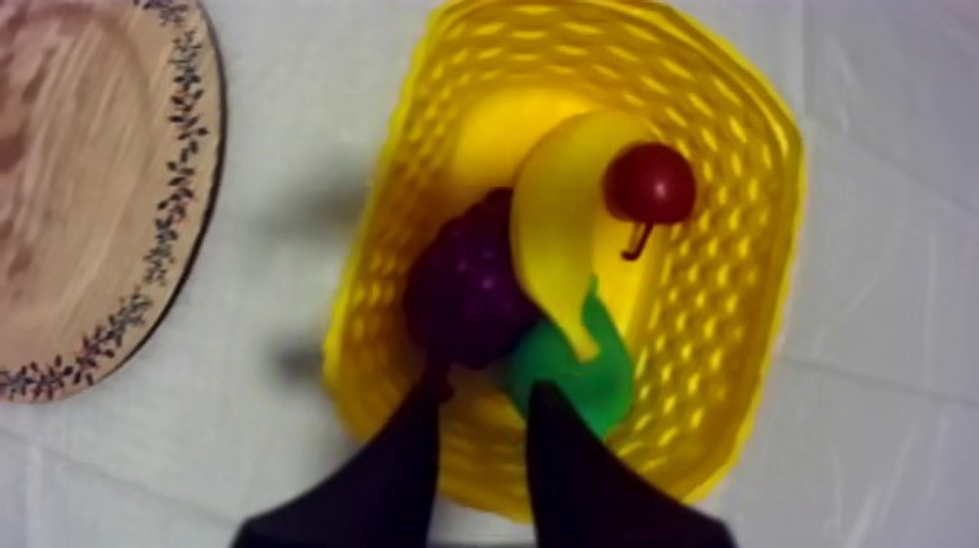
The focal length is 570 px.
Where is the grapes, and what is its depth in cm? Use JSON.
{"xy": [465, 292], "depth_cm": 25.1}
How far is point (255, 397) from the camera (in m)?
0.282
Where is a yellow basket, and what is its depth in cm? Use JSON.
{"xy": [758, 175], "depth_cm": 25.7}
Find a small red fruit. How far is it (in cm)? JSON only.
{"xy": [650, 182], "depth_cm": 27.4}
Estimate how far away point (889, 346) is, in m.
0.353
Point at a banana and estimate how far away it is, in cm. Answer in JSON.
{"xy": [563, 219], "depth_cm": 24.1}
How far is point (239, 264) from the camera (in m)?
0.281
